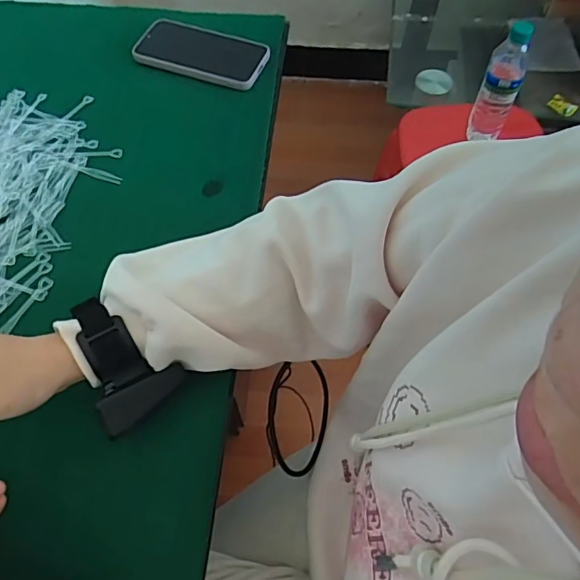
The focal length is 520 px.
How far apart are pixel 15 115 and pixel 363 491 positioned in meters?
0.548

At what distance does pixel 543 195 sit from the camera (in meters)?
0.264

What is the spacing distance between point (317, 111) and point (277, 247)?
4.173ft

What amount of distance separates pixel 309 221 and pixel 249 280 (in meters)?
0.070

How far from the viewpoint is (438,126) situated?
1.020 m

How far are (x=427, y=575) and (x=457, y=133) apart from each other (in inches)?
36.06

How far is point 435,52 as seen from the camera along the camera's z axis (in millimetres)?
1555

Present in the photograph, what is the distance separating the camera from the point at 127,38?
636 millimetres

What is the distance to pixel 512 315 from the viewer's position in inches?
10.78

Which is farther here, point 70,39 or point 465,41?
point 465,41

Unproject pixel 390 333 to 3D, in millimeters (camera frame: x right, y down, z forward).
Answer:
(75, 33, 389)

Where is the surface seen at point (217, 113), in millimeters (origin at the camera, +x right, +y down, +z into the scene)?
(-89, -217, 638)

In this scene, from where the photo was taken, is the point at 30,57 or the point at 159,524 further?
the point at 30,57

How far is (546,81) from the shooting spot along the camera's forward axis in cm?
105.5

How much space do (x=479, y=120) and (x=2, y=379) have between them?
87.2 centimetres

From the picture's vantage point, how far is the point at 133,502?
38.8 centimetres

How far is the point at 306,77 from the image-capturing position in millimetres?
1678

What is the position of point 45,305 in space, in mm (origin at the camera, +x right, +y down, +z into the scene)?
(-223, 14, 473)

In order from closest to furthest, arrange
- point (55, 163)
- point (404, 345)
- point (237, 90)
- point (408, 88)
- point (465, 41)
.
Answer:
point (404, 345) → point (55, 163) → point (237, 90) → point (408, 88) → point (465, 41)

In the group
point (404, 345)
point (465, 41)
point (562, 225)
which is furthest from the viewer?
point (465, 41)

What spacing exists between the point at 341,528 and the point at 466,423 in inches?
10.55

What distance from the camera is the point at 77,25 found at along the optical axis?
63.5 centimetres
